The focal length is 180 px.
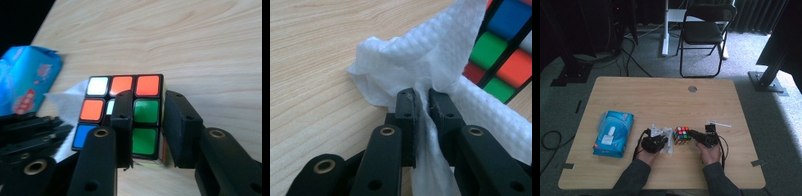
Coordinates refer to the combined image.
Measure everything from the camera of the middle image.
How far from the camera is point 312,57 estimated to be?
0.440ft

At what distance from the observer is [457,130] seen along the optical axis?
0.071m

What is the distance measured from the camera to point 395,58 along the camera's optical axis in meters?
0.088

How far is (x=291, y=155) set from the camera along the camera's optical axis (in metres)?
0.097

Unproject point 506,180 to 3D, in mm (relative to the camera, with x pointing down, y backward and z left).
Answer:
(21, -45, -27)

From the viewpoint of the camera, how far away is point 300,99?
0.378ft

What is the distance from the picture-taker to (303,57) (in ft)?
0.437

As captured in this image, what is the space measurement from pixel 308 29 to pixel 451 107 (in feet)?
0.451

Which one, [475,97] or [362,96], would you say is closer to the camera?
[475,97]

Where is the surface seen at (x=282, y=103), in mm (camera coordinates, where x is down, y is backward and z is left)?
(3, -112, 74)

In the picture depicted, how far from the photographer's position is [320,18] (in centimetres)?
15.9

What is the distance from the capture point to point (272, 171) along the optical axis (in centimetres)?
9.2

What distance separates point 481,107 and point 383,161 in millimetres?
58

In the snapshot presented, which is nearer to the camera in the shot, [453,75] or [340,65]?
[453,75]

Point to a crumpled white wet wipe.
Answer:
[423, 61]

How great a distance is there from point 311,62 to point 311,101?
34mm

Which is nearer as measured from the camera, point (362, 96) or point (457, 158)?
point (457, 158)

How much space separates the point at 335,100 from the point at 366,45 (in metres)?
0.044
